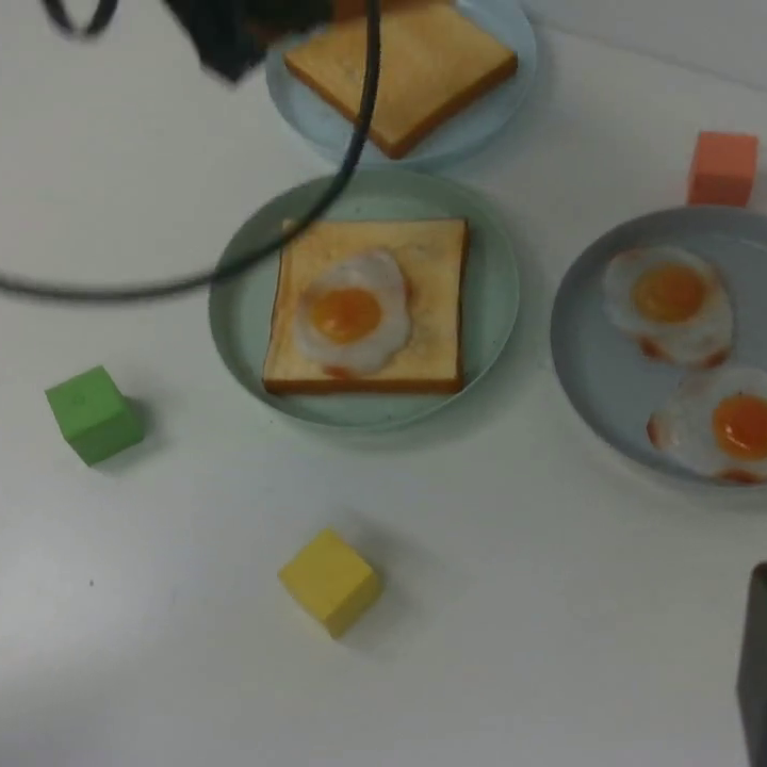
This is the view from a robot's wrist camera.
Prompt: Suppose the image is cut in two down the middle and only the right piece is saved. Is the fried egg located at column 664, row 296 in the saved piece?
Response: Yes

Prompt: A card covers exactly one half of the image, left or right. Which half must it be if the fried egg located at column 664, row 296 is hidden?
Response: Right

Prompt: If this photo were printed and then turned round through a half circle, which side would the green cube located at column 92, row 408 be on, right or left?
Response: Right

Prompt: If a laser dot intended for the yellow cube located at column 328, row 576 fell on the green cube located at column 92, row 408, would the dot be off to the left or right of where it should be?
Response: Left

